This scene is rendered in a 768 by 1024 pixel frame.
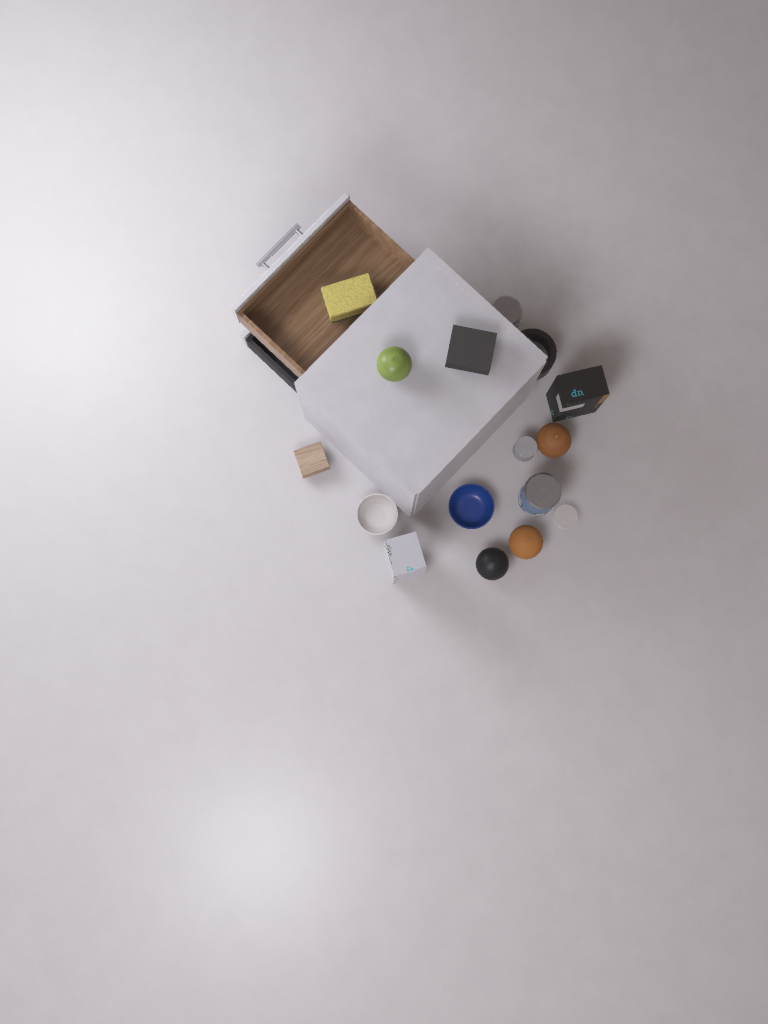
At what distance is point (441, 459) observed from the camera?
84.90 inches

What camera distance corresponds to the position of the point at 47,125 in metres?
2.561

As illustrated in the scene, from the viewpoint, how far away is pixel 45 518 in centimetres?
244.8

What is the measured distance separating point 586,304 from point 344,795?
3.688ft

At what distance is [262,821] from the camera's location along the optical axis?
237.0cm

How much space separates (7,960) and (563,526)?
1.387m

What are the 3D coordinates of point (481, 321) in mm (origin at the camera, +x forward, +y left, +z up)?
(2191, -178, 348)

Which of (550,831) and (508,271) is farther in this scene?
(508,271)

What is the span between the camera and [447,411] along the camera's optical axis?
2.168 meters

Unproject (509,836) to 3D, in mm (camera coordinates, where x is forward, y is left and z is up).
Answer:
(2367, -248, -640)

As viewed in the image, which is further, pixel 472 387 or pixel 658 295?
pixel 658 295

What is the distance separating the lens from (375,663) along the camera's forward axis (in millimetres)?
2412

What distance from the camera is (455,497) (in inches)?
96.16

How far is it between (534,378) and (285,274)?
0.508 meters

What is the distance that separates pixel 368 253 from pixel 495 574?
67.4cm

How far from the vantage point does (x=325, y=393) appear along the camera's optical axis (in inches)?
85.51

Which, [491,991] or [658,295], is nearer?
[491,991]
